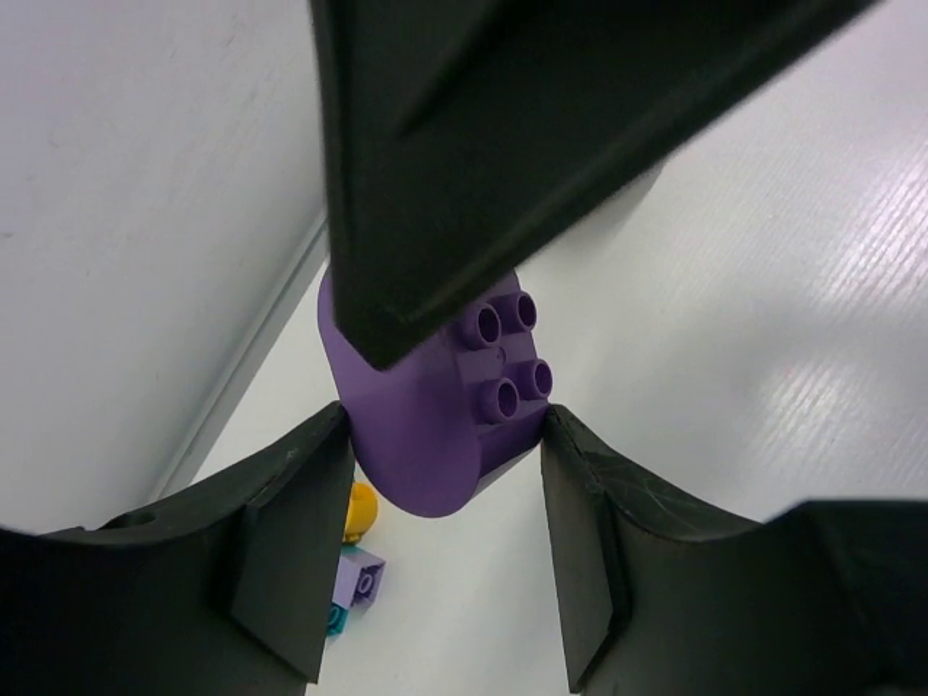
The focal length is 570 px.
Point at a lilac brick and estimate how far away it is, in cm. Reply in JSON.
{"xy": [445, 419], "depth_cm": 12.2}
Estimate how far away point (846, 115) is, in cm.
34.5
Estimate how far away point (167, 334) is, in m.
0.522
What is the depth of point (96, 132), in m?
0.400
